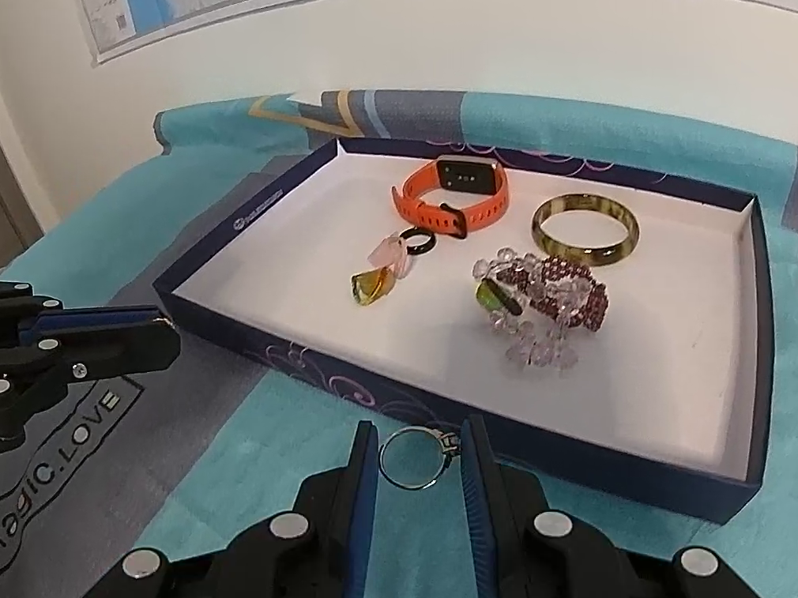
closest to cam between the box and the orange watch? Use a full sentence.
Of the box and the orange watch, the lower depth value goes to the box.
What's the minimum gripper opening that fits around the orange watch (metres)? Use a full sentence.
The breadth of the orange watch is about 0.070 m.
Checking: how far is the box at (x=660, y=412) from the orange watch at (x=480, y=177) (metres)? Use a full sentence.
As the crow flies, the box at (x=660, y=412) to the orange watch at (x=480, y=177) is 0.186 m.
